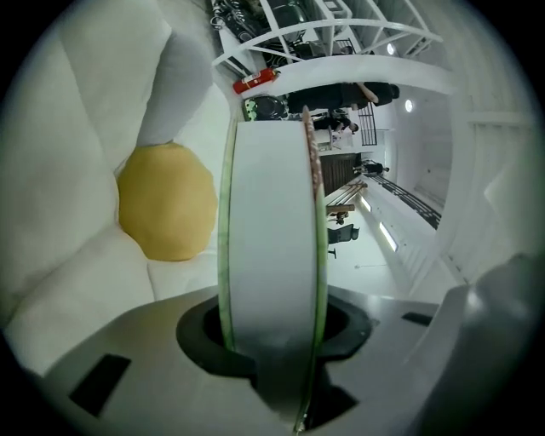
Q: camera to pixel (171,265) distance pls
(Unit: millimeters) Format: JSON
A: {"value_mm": 302}
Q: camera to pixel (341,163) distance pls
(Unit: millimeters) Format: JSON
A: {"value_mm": 4565}
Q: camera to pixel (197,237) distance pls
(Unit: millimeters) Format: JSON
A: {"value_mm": 419}
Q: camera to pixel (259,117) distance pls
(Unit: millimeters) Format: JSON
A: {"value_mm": 1139}
